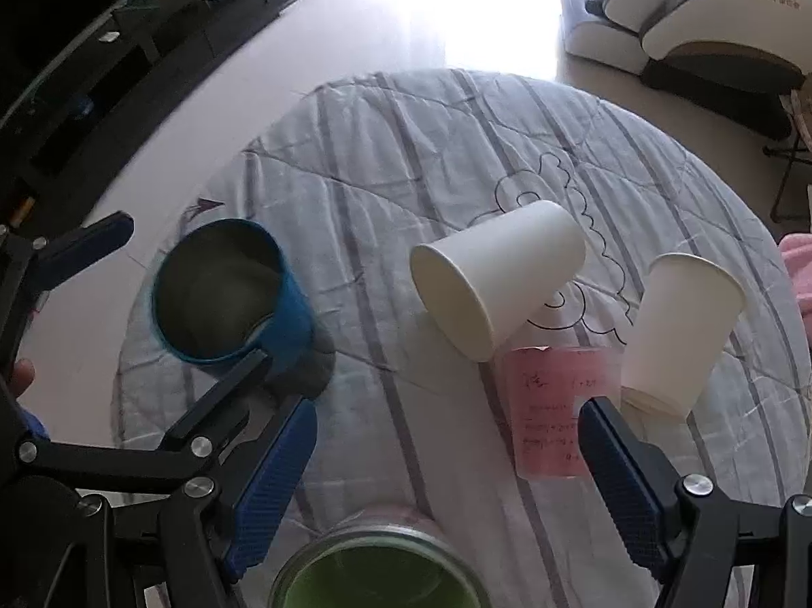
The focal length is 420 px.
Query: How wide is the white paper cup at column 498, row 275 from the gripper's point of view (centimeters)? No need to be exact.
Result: 6 centimeters.
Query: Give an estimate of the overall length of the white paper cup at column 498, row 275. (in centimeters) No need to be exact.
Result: 10 centimeters.
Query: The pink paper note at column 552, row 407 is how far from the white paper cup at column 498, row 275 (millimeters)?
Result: 70 millimeters.
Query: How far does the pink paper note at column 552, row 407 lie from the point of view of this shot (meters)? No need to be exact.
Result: 0.19 meters.
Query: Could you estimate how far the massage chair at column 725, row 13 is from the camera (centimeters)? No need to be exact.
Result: 92 centimeters.
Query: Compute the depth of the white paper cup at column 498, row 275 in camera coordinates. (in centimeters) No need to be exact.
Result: 20 centimeters.
